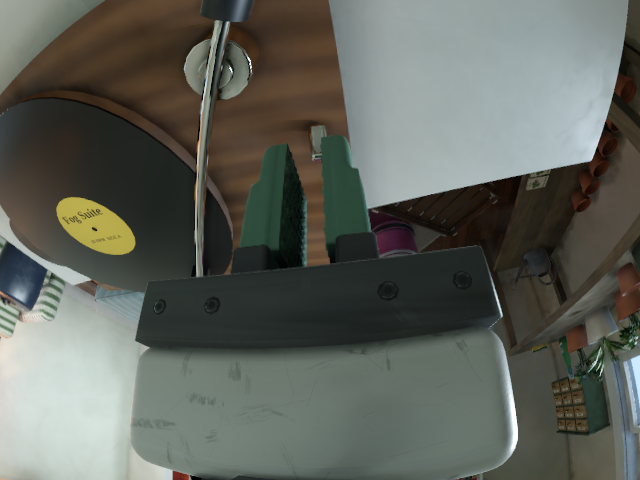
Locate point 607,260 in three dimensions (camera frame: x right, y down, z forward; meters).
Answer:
(0.771, 0.055, 0.503)

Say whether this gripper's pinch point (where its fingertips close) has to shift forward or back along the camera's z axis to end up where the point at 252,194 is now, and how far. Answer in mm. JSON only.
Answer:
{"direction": "back", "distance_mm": 29}

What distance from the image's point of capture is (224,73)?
0.388ft

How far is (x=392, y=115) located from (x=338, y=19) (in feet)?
0.32

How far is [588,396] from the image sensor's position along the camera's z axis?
0.99 m

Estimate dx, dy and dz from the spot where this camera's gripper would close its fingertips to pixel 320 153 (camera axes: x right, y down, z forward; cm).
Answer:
(0.3, -2.3, 4.4)

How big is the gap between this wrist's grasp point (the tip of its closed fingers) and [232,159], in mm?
98

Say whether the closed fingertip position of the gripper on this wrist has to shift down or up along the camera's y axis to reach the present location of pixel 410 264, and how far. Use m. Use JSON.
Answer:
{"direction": "down", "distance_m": 0.036}

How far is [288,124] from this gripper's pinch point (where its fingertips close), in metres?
0.07

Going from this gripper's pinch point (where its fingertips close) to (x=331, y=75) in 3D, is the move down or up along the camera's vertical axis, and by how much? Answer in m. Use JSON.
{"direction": "up", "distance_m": 0.065}

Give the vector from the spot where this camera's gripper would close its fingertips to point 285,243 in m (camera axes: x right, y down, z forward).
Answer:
(-0.008, 0.031, -0.035)

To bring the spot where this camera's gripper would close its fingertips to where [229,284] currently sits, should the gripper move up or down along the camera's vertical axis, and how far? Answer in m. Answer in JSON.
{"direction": "down", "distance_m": 0.042}

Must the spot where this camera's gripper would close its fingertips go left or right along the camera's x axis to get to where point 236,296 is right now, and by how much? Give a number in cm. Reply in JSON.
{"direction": "left", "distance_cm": 1.8}

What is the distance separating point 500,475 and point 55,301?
3.52m

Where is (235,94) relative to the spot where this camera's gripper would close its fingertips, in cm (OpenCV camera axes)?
(-4.1, -4.5, 0.5)

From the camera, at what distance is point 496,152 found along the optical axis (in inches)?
10.39

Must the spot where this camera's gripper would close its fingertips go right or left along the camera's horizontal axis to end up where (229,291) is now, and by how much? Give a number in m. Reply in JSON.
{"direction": "left", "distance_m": 0.020}

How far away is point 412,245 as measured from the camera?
121.8cm

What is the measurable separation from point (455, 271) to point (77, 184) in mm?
268

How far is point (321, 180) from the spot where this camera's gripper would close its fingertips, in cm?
9.4
